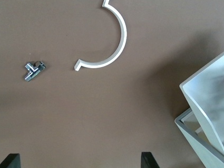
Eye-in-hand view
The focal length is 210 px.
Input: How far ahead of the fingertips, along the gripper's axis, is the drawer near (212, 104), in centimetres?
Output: 31.1 cm
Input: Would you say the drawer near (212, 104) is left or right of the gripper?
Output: right
